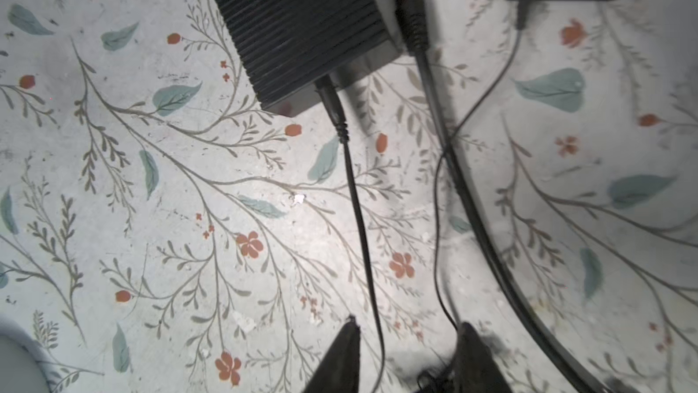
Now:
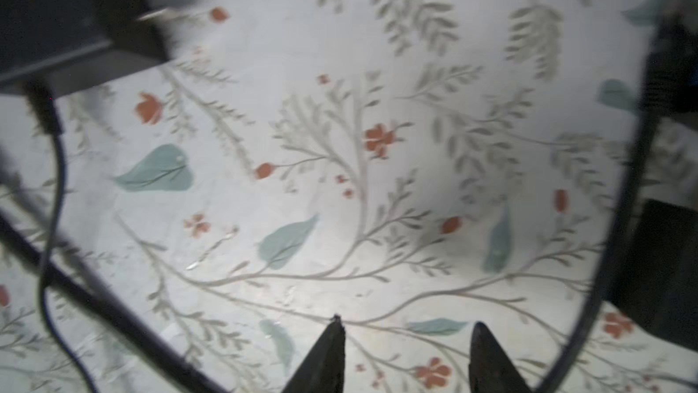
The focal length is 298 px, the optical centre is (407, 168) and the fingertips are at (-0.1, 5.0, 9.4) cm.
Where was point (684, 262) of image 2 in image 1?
out of view
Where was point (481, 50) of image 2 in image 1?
out of view
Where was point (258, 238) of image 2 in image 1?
[615, 176]
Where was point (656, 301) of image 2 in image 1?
out of view
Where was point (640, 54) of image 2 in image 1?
out of view
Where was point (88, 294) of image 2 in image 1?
[459, 168]
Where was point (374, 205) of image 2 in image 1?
out of view
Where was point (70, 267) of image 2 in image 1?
[449, 141]
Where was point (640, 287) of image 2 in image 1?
out of view
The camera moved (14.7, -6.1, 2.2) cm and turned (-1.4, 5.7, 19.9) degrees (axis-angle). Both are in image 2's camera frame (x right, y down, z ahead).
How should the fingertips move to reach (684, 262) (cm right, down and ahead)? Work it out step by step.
Same point in image 1: out of view, so can't triangulate
Estimated depth ≈ 11.2 cm
Right of the camera ≈ 10.5 cm
Down from the camera ≈ 3.3 cm
Offset = (right, down, depth) - fingertips = (10.5, 3.3, 11.2) - (-0.1, 5.0, 9.4) = (10.6, -1.7, 1.8) cm
Is that point where the fingertips would close? no
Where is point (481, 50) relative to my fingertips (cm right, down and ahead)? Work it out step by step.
Same point in image 1: out of view, so can't triangulate
Estimated depth ≈ 12.5 cm
Right of the camera ≈ 3.1 cm
Down from the camera ≈ -4.7 cm
Offset = (right, down, depth) - fingertips = (3.1, -4.7, 12.5) - (-0.1, 5.0, 9.4) = (3.2, -9.7, 3.1) cm
Is that point where the fingertips would close? no
